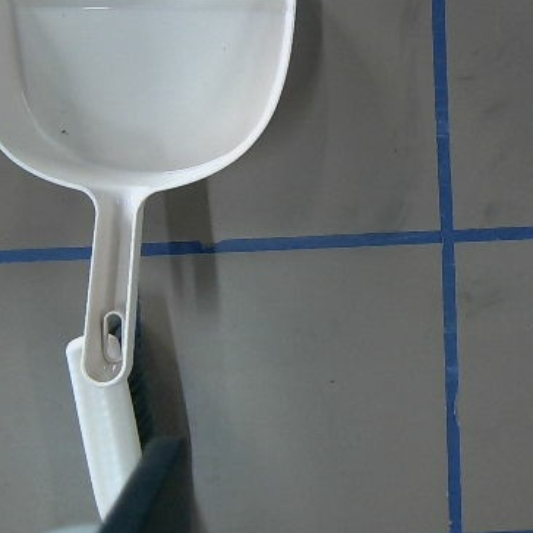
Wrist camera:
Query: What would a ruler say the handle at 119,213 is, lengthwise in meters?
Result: 0.125 m
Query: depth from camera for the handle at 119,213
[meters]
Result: 0.456 m
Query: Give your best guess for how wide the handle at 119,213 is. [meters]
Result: 0.032 m
